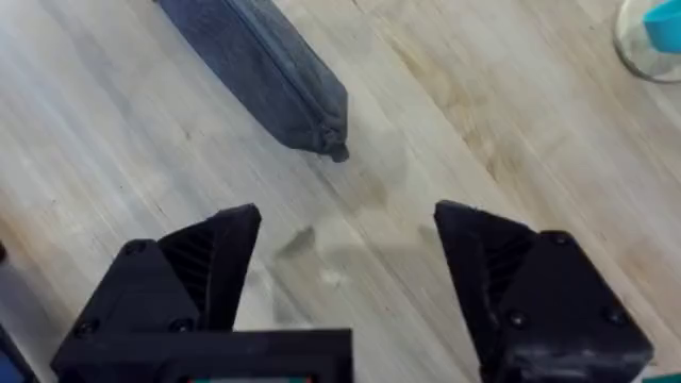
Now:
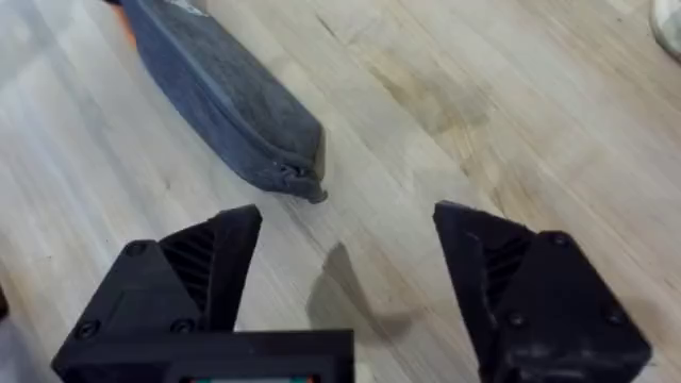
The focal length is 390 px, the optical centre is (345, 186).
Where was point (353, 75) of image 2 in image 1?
[375, 46]
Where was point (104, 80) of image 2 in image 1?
[106, 16]
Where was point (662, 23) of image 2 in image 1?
[621, 36]
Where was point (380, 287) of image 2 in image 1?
[393, 236]
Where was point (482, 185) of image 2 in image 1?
[480, 156]
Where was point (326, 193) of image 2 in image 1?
[348, 153]
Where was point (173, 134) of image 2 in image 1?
[192, 84]
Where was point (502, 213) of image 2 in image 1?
[494, 179]
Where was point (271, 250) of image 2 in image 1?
[296, 202]
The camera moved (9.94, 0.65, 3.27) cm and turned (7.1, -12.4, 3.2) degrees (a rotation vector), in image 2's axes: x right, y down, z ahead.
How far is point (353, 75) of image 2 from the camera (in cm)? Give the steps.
In image 1: (375, 46)
Lens distortion: small
With the camera's turn undone = (375, 46) rotated by (-7.1, 12.4, -3.2) degrees = (453, 91)
Shift in x = 453 − 353 = 100 px
Pixels from centre = 453 − 345 = 108 px
Depth = (focal length × move right − pixels from centre × move ahead) ÷ shift = (390 × 9.94 − 108 × 3.27) ÷ 100 = (3876.6 − 353.16) ÷ 100 = 3523.44 ÷ 100 = 35.2 cm
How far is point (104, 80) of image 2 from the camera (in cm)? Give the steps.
In image 1: (106, 16)
Lens distortion: small
With the camera's turn undone = (106, 16) rotated by (-7.1, 12.4, -3.2) degrees = (210, 94)
Shift in x = 210 − 104 = 106 px
Pixels from centre = 210 − 345 = -135 px
Depth = (focal length × move right − pixels from centre × move ahead) ÷ shift = (390 × 9.94 − (-135) × 3.27) ÷ 106 = (3876.6 − (-441.45)) ÷ 106 = 4318.05 ÷ 106 = 40.7 cm
